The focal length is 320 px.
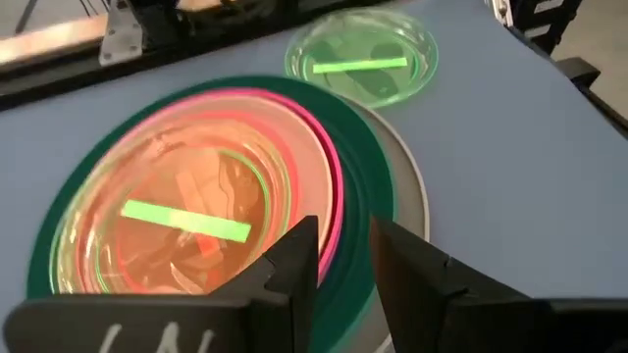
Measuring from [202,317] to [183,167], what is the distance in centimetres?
21.3

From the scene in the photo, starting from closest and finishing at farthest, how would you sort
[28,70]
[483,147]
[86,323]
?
[86,323] → [483,147] → [28,70]

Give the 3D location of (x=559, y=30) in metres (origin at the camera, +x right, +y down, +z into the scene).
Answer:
(0.398, -0.244, 0.515)

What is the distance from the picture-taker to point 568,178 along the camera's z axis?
0.23 metres

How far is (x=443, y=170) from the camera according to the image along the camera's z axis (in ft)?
0.82

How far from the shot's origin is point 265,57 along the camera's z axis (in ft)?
1.19

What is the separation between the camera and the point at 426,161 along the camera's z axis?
0.26 metres

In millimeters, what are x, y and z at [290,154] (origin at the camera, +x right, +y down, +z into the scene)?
(-17, -17, 213)

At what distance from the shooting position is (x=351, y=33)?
360 mm

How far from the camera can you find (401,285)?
3.13 inches

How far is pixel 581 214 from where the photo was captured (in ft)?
0.71

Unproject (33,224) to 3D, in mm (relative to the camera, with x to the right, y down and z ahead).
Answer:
(-246, 38, 273)

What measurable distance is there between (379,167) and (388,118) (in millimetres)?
89

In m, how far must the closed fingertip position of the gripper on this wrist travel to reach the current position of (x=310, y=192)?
0.09

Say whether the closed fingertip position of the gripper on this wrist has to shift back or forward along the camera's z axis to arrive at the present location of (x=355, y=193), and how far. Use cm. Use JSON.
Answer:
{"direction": "forward", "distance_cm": 10.5}

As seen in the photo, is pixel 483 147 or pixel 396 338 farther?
pixel 483 147

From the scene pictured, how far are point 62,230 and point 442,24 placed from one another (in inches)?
15.87

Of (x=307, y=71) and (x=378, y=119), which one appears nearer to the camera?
(x=378, y=119)

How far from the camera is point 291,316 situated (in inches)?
2.32

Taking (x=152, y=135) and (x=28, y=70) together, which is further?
(x=28, y=70)

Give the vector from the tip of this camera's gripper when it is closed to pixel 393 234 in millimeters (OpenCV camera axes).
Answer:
(11, -4, -21)

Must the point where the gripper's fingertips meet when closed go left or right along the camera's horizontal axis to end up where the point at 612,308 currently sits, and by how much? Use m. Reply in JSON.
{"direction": "right", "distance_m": 0.022}

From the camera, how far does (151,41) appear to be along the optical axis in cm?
37.7

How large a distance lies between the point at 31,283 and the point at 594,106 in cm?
44.4

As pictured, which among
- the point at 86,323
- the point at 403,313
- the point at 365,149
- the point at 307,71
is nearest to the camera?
the point at 86,323

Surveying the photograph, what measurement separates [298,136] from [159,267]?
0.398 ft
